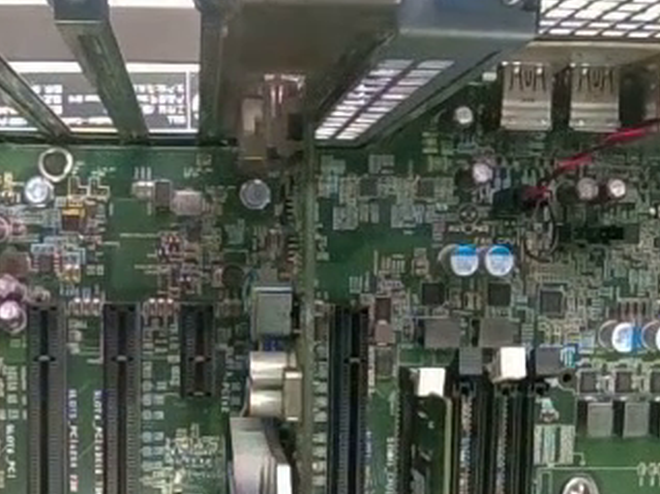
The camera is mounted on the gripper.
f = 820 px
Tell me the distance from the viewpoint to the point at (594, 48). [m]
0.203 metres
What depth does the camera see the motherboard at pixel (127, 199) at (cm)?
21.7 centimetres
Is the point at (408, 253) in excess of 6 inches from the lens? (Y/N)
Y
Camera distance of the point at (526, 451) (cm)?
22.9 centimetres
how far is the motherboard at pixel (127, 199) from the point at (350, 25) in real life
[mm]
111 millimetres
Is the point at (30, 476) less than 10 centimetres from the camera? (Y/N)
N
